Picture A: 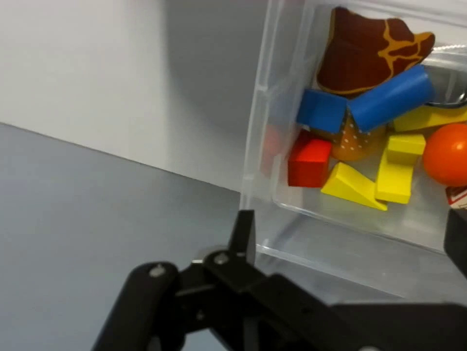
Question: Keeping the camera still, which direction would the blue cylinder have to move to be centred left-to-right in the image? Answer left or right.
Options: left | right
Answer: left

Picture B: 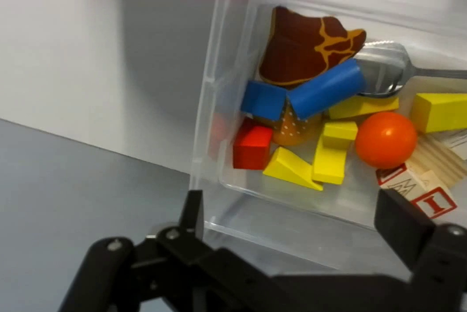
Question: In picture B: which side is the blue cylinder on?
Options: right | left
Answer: right

